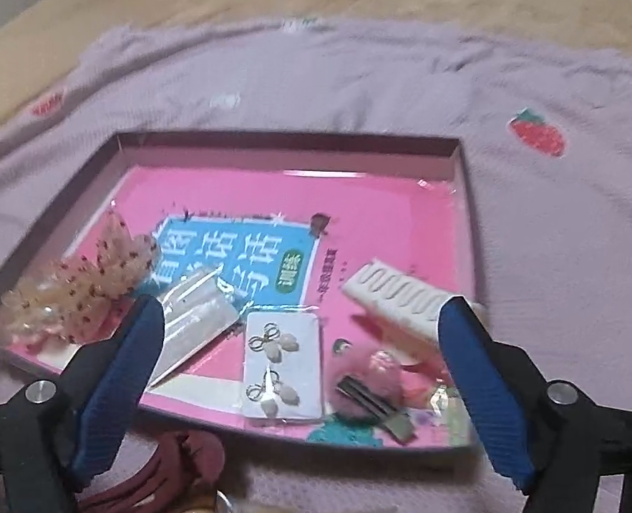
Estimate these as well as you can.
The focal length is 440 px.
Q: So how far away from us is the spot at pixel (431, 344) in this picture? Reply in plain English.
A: From where the picture was taken, the spot at pixel (431, 344) is about 7.9 inches away.
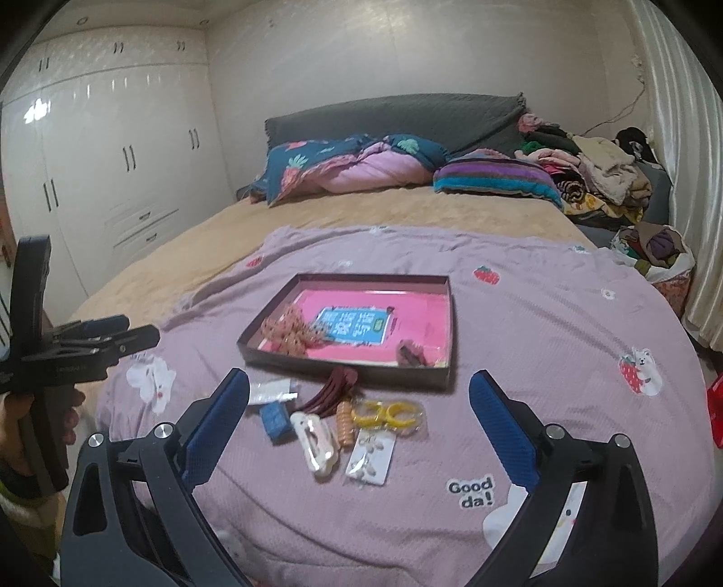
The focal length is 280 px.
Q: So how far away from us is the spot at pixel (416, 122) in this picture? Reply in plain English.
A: From where the picture was taken, the spot at pixel (416, 122) is about 69.3 inches away.
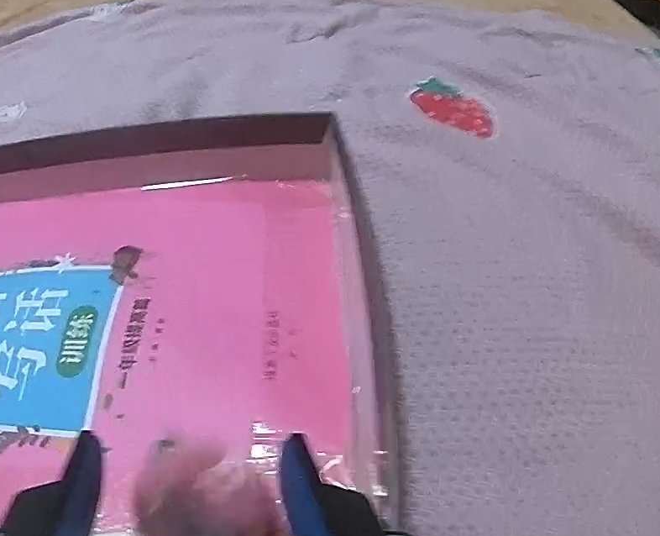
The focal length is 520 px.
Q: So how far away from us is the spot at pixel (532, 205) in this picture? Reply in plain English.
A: From where the picture was taken, the spot at pixel (532, 205) is about 9.8 inches away.
